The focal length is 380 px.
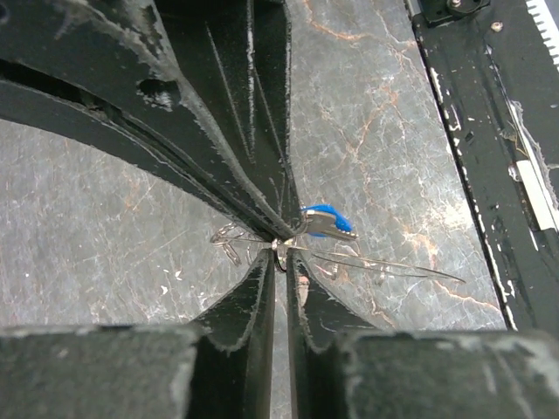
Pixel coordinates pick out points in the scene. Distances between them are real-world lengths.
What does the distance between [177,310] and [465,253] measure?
317 mm

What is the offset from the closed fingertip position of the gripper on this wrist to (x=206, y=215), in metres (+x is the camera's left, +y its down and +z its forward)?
(0.089, -0.012, 0.314)

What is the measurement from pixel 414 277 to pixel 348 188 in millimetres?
116

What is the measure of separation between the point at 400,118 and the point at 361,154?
5.8 cm

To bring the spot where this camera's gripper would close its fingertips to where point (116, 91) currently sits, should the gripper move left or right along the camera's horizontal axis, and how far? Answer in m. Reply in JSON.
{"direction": "left", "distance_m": 0.033}

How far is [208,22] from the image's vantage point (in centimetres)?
10.4

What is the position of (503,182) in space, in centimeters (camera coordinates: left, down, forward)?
(-21.8, -2.6, 36.1)

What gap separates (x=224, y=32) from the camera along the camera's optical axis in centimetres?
10.6

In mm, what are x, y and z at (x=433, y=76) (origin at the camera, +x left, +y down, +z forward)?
(-172, -148, 416)

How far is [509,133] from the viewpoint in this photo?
37.1 cm

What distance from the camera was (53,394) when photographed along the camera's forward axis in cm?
3.1

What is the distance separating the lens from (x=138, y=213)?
499 millimetres

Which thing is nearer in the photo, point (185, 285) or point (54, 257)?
point (185, 285)

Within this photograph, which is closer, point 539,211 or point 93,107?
point 93,107

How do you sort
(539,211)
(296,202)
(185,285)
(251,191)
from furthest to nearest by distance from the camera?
(185,285) > (539,211) > (296,202) > (251,191)

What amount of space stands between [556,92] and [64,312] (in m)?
0.622

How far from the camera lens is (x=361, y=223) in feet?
1.304

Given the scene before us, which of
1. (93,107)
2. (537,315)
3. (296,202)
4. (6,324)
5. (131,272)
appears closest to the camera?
(93,107)

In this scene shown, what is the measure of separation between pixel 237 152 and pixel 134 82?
1.52 inches

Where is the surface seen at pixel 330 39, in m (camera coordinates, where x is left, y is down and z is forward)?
(-0.065, -0.215, 0.475)

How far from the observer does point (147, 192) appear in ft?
1.655

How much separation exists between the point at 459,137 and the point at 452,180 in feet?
0.156

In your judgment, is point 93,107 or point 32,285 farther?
point 32,285

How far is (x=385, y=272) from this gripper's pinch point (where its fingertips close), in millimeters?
254

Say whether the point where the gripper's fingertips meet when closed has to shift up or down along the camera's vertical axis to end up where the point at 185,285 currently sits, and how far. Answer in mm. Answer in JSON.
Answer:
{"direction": "down", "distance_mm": 70}

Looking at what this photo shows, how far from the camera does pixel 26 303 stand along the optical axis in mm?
520

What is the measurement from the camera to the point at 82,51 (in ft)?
0.212
